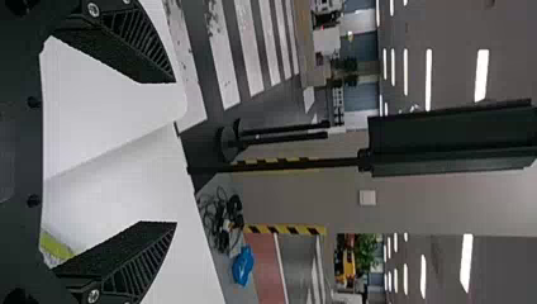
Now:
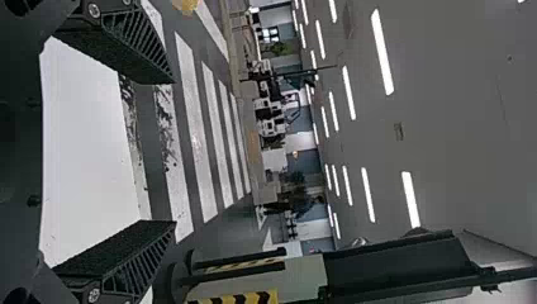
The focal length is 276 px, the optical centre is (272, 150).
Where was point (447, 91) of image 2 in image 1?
out of view
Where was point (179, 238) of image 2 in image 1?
[226, 106]
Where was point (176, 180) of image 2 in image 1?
[221, 47]
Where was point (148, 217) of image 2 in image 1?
[195, 80]
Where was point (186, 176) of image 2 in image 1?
[231, 46]
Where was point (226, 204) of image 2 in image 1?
[272, 81]
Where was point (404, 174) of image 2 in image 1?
[481, 52]
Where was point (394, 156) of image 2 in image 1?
[473, 30]
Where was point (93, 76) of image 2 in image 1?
out of view
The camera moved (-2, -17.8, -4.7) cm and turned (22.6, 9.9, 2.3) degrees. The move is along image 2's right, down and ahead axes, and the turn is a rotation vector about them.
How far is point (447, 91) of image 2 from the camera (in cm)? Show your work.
Match in image 1: out of view, so can't triangulate
Depth by eye: about 268.9 cm
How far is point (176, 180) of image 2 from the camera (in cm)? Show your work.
Match in image 1: (221, 47)
Lens distortion: small
Corrected for the turn = (221, 47) rotated by (-22.6, -9.9, -2.3) degrees = (172, 161)
Parallax in y = 161 - 180 = -19 px
Pixels from centre = 161 - 150 = 11 px
Depth = (focal length * move down - pixels from centre * move ahead) / parallax = (276 * (-17.8) - 11 * (-4.7)) / (-19) = (-4912.8 - (-51.7)) / (-19) = -4861.1 / (-19) = 255.8 cm
